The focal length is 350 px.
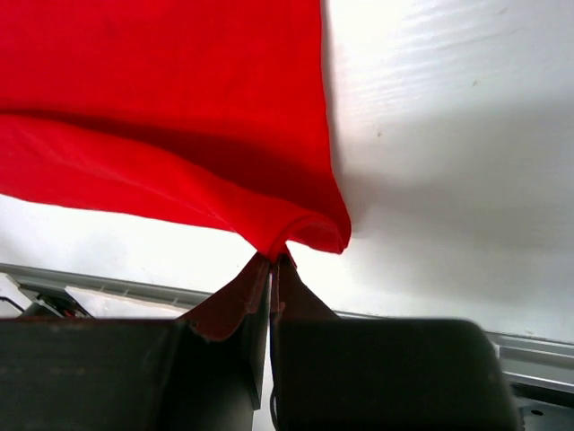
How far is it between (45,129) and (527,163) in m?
0.288

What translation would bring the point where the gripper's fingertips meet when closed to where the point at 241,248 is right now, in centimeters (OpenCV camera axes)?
(-2.7, 0.3, 10.9)

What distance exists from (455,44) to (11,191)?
0.382m

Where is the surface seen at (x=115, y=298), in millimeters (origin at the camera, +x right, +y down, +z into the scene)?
(-221, 99, 447)

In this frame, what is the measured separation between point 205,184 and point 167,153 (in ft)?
0.106

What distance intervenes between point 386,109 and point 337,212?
63 millimetres

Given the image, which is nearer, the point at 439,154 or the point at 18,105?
the point at 439,154

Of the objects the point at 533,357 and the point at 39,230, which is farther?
the point at 39,230

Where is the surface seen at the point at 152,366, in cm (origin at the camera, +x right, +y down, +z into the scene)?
(-1.3, 1.4, 3.3)

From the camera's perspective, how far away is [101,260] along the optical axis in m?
0.395

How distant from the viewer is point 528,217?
0.491ft

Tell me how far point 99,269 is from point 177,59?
0.331 metres

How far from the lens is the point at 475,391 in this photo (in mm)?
31

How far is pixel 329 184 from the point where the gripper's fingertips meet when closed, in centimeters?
5.5

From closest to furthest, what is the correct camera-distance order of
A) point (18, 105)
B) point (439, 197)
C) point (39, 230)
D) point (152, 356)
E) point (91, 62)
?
1. point (152, 356)
2. point (439, 197)
3. point (91, 62)
4. point (18, 105)
5. point (39, 230)

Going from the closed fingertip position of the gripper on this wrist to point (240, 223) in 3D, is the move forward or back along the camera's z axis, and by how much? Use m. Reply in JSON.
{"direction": "forward", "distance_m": 0.042}

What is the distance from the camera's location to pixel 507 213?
0.501ft

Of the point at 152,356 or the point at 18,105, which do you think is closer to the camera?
the point at 152,356

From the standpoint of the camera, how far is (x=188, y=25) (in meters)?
0.156

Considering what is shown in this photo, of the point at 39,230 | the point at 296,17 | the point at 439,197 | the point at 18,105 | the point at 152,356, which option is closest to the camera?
the point at 152,356

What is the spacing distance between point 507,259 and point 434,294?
0.161 feet

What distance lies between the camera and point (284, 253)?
140mm

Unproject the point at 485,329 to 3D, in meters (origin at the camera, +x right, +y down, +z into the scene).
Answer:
(0.118, 0.065, 0.208)

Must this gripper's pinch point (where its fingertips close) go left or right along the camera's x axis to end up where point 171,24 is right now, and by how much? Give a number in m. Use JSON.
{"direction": "left", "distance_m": 0.047}

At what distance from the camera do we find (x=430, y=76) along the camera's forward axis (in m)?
0.130

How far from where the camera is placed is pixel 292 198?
191 millimetres

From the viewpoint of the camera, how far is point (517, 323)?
0.634 feet
